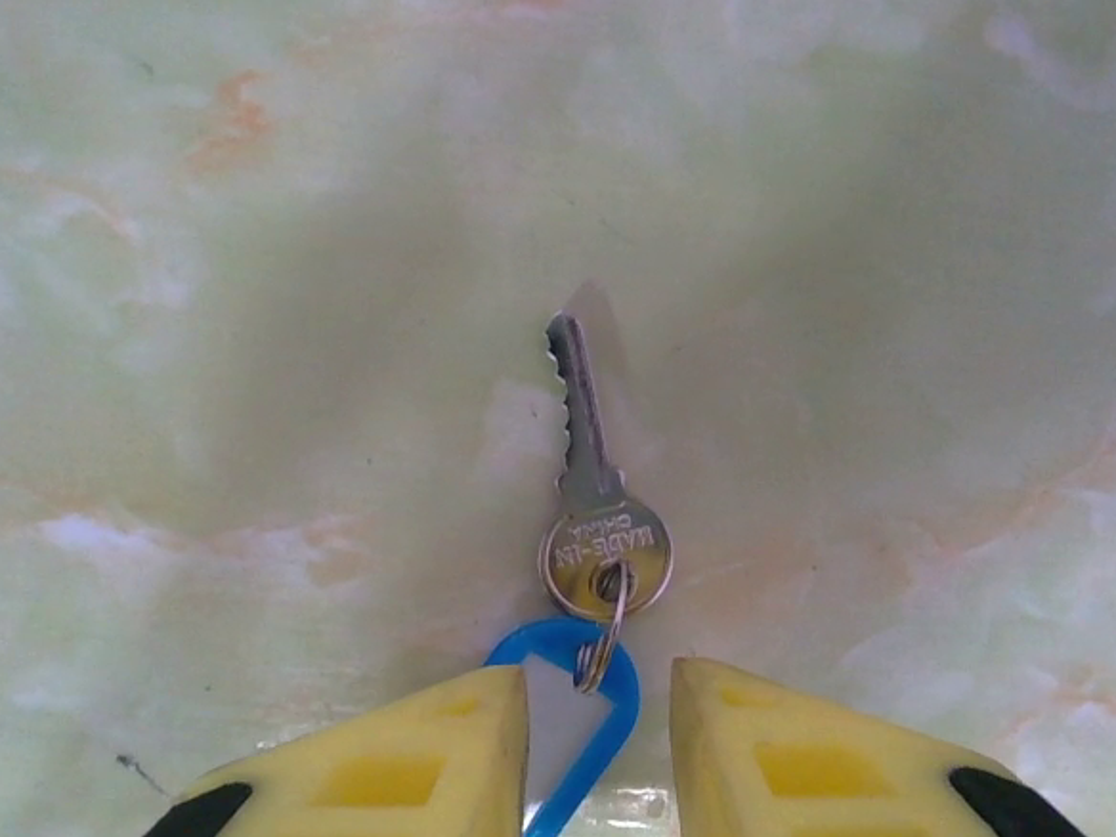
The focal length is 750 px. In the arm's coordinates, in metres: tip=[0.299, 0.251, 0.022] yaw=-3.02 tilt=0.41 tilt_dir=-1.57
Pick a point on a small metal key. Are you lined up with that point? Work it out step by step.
Small metal key: at (595, 520)
Where the gripper would land: (596, 672)
Gap right in the picture: about 0.001 m
Gap up in the picture: about 0.021 m
Picture right, in the arm's axes = (cos(yaw), sin(yaw)) = (cos(-3.02), sin(-3.02)) = (-0.993, -0.121)
Picture up, in the arm's axes = (-sin(yaw), cos(yaw)) = (0.121, -0.993)
Move = gap right * picture right + gap up * picture up = 0.001 * (-0.993, -0.121) + 0.021 * (0.121, -0.993) = (0.002, -0.021) m
Goal = tip + move = (0.299, 0.251) + (0.002, -0.021) = (0.301, 0.230) m
Distance to move = sqrt(0.002^2 + (-0.021)^2) = 0.021 m
Lined up (within 0.02 m)? 0.021 >= 0.02, so no
